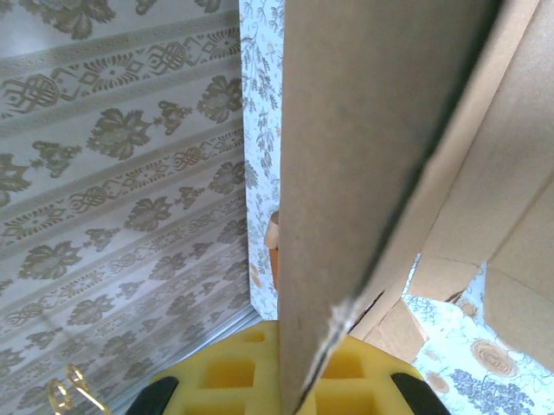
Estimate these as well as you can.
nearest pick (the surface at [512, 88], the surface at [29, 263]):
The surface at [512, 88]
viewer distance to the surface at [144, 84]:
14.6 in
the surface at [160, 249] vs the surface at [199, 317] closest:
The surface at [160, 249]
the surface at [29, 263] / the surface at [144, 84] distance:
10.4 in
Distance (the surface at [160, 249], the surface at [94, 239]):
4.5 in
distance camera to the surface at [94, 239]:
17.9 in
